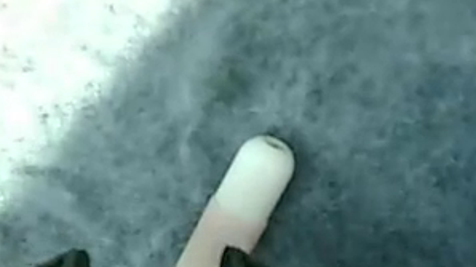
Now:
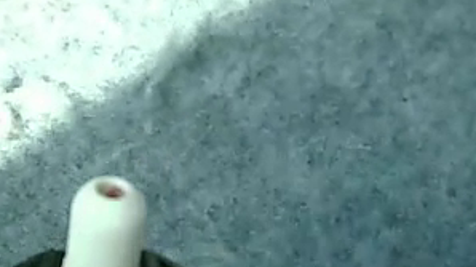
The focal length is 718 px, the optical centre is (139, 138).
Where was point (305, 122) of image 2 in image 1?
[418, 130]
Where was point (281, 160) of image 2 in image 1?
[397, 191]
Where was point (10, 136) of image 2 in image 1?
[3, 258]
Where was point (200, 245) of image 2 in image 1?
out of view
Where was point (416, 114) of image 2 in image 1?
out of view
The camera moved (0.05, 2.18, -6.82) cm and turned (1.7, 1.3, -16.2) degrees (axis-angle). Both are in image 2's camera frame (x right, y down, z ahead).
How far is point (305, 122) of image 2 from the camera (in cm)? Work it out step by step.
Same point in image 1: (418, 130)
Lens distortion: small
With the camera's turn undone = (418, 130) rotated by (-1.7, -1.3, 16.2) degrees = (388, 226)
Shift in y = 226 − 122 = 104 px
Pixels from centre = 226 − 138 = 88 px
Depth = (focal length × move down − pixels from centre × move ahead) ÷ shift = (718 × 2.18 − 88 × (-6.82)) ÷ 104 = (1565.24 − (-600.16)) ÷ 104 = 2165.4 ÷ 104 = 20.8 cm
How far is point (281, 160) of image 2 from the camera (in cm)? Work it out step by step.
Same point in image 1: (397, 191)
Lens distortion: small
With the camera's turn undone = (397, 191) rotated by (-1.7, -1.3, 16.2) degrees = (352, 279)
Shift in y = 279 − 160 = 119 px
Pixels from centre = 279 − 138 = 141 px
Depth = (focal length × move down − pixels from centre × move ahead) ÷ shift = (718 × 2.18 − 141 × (-6.82)) ÷ 119 = (1565.24 − (-961.62)) ÷ 119 = 2526.86 ÷ 119 = 21.2 cm
